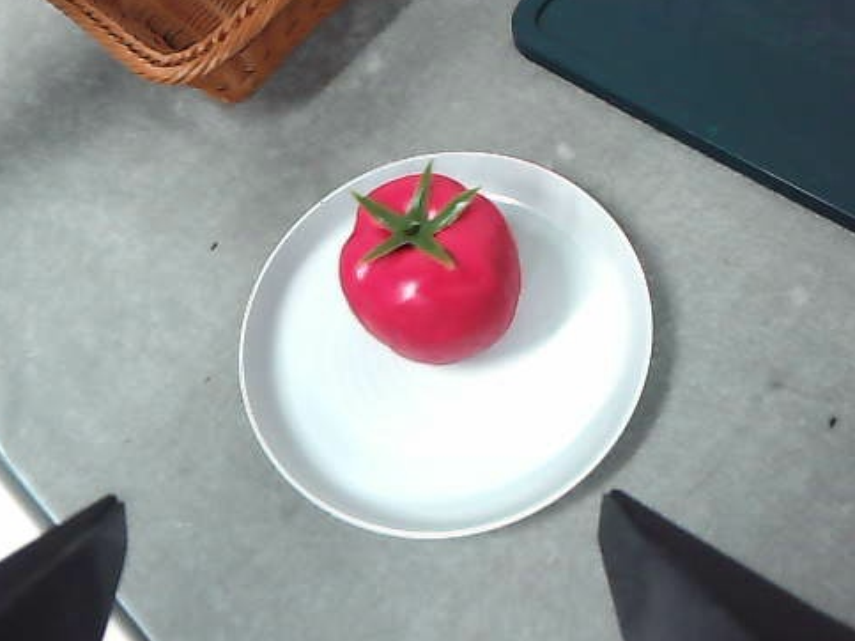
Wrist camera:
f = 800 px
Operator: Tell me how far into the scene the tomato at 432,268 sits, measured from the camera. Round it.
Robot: ~31 cm
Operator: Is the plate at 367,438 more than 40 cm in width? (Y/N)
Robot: N
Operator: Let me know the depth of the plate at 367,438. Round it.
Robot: ~36 cm
